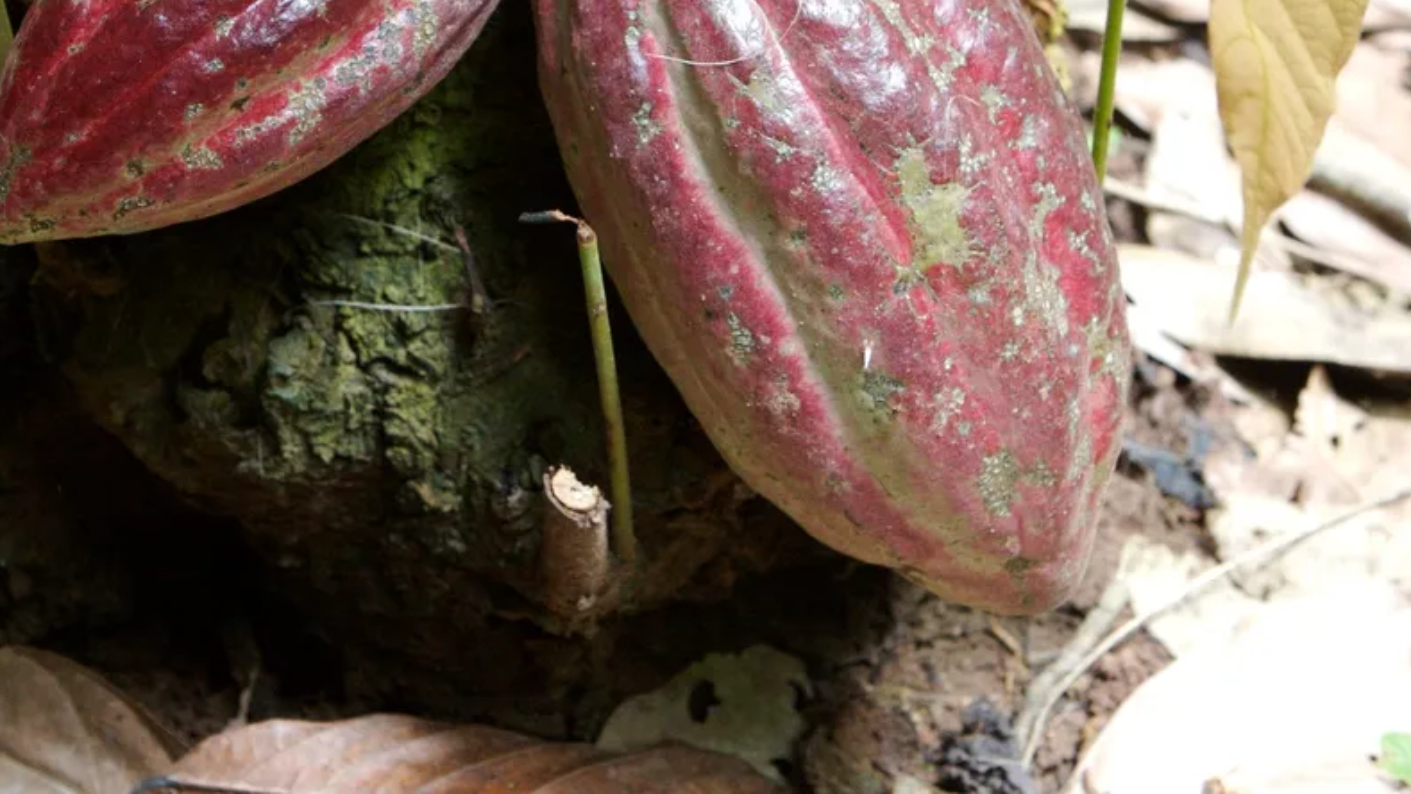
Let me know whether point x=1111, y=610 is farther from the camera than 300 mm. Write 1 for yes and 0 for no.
1
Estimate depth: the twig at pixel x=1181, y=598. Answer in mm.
606
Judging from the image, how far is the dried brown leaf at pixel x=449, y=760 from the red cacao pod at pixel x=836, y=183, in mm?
156
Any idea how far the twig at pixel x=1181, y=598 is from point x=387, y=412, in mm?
205
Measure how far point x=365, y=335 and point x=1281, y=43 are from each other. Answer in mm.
192
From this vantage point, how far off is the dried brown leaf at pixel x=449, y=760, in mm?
535
